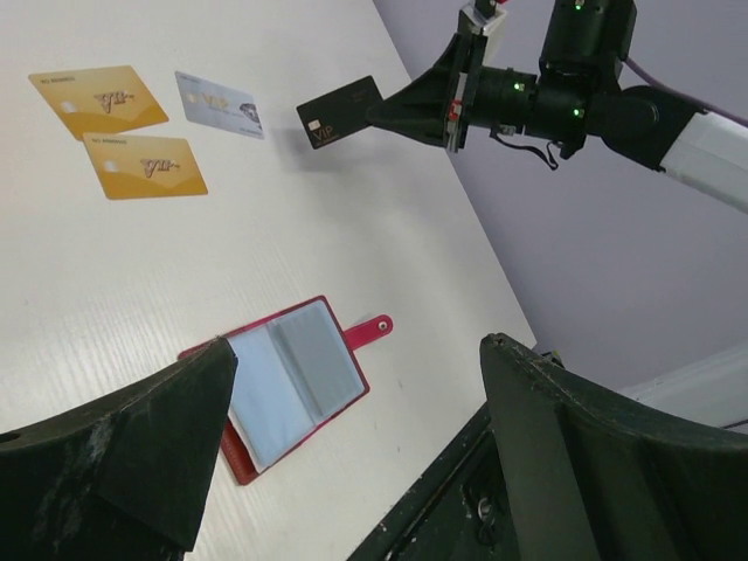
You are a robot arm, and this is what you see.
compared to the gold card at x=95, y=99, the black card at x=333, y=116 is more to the right in this shot.
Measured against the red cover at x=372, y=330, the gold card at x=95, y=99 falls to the left in the image.
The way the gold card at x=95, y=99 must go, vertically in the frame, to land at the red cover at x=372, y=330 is down.
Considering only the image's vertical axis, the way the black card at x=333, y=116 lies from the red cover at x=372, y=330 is up.
